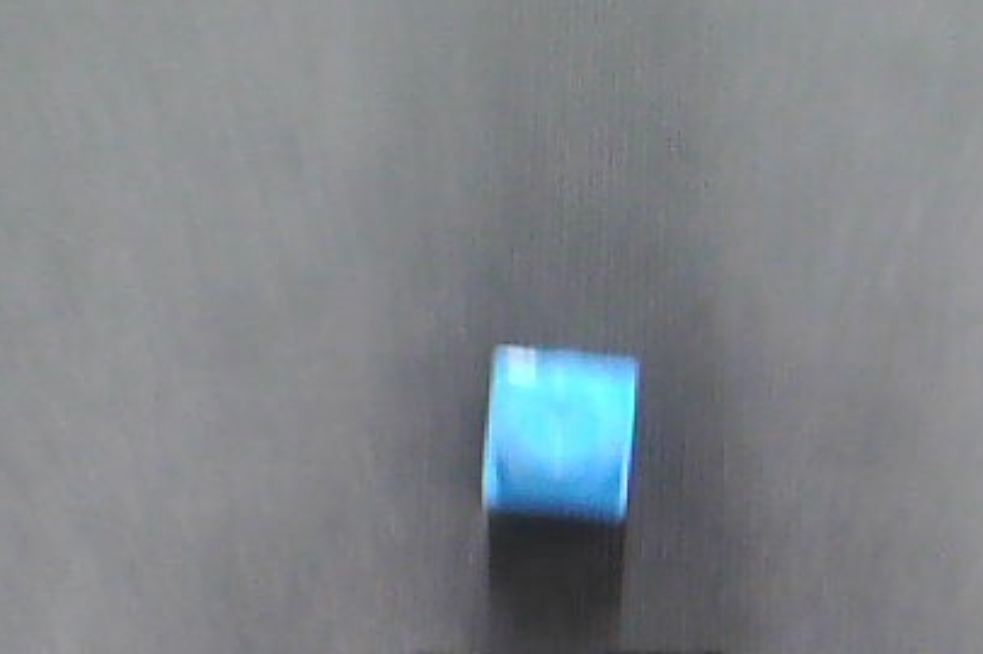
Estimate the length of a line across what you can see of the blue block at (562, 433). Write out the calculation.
Real size: about 3.1 cm
Endpoints: (488, 427), (633, 440)
Apparent size = sqrt((633 - 488)^2 + (440 - 427)^2) = 146 px
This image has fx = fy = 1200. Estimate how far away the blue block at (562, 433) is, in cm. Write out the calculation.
Distance from the camera = focal length * real size / apparent size = 1200 * 3.1 / 146 = 25.5 cm
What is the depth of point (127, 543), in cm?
28.3
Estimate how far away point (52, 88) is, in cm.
30.0
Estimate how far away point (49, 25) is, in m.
0.302
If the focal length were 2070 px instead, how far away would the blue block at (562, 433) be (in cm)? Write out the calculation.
Distance from the camera = focal length * real size / apparent size = 2070 * 3.1 / 146 = 44.0 cm
